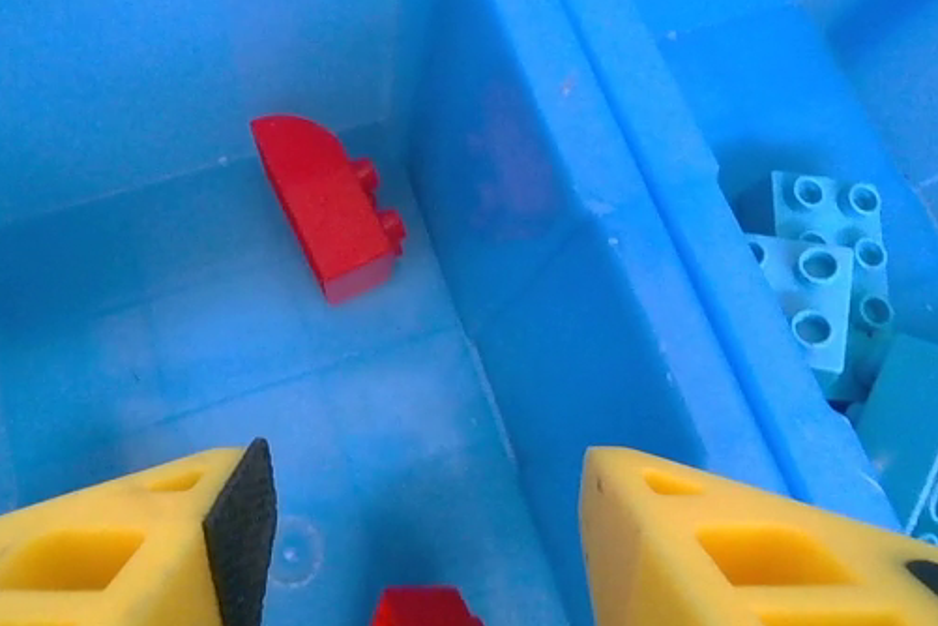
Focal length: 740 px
- The light blue lego brick at column 807, row 274 stays where it is. Does the red lego at column 324, row 190 need to be moved left or right to reach it?
- Right.
- On screen, must the blue bin at column 62, row 295 move down or up to reach the red lego at column 324, row 190?
- Up.
- Is the blue bin at column 62, row 295 located left or right of the gripper in the camera view?
- Left.
- Would a 6.8 cm advance along the gripper axis move the fingertips beyond the level of the blue bin at column 62, row 295?
- No.
- If the gripper moves 4 cm straight forward, do its fingertips undershoot the position level with the light blue lego brick at column 807, row 274?
- Yes.
